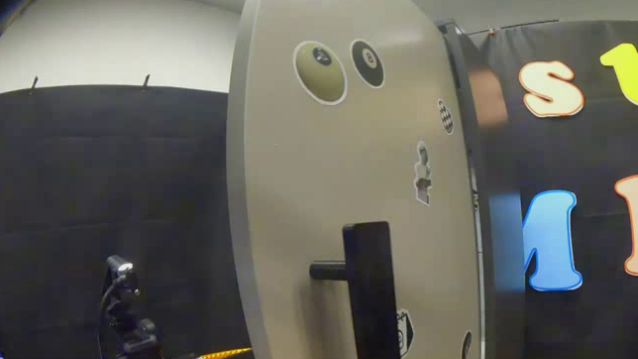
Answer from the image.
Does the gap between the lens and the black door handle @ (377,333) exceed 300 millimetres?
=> Nope
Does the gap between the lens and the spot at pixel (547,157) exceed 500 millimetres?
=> Yep
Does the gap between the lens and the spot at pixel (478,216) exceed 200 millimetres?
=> Yep
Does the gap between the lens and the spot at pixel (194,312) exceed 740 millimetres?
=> Yep
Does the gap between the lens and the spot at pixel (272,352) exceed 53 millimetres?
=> Yep
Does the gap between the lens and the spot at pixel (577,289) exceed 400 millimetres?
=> Yep
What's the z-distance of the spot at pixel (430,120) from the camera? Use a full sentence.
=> Measured from the camera, the spot at pixel (430,120) is 293 millimetres away.
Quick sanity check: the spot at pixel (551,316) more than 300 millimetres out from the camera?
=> Yep
